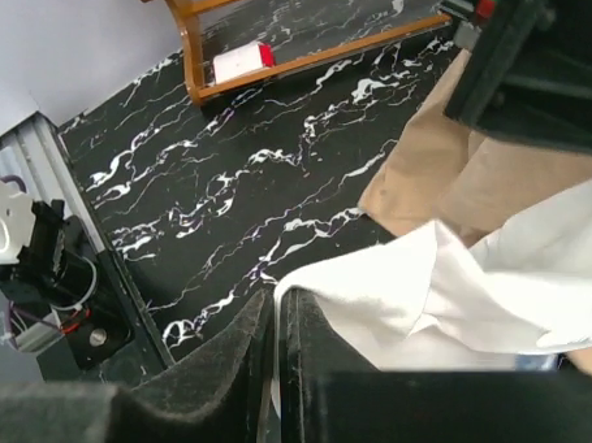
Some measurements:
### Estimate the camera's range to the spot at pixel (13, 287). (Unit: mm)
around 497 millimeters

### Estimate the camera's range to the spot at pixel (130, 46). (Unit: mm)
around 763 millimeters

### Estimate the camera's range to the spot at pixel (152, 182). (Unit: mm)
around 646 millimeters

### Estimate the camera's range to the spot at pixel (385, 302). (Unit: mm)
around 150 millimeters

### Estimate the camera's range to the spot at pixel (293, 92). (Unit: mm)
around 648 millimeters

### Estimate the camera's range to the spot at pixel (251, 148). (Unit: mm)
around 626 millimeters

